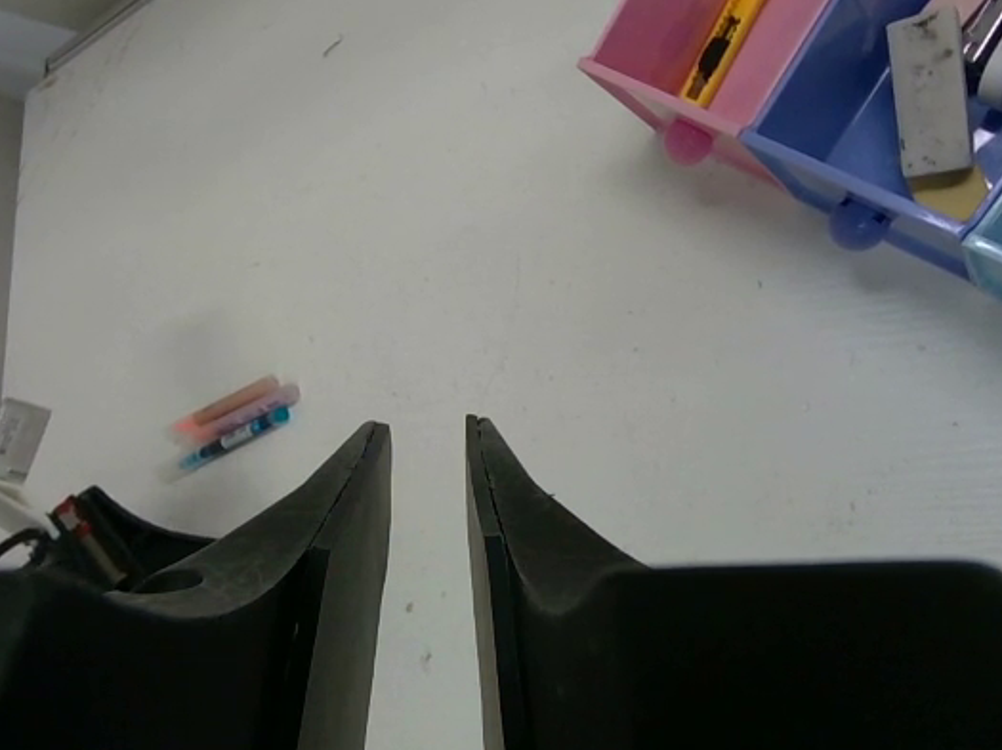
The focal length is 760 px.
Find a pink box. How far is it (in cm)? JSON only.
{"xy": [661, 27], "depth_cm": 30.5}
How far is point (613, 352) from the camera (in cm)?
34.8
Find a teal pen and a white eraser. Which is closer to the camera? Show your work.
Teal pen: pixel (279, 416), depth ≈ 47.5 cm
White eraser: pixel (928, 41), depth ≈ 25.0 cm
Comparison: 25.0 < 47.5
Closer: white eraser
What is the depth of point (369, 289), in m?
0.45
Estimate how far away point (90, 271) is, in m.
0.66
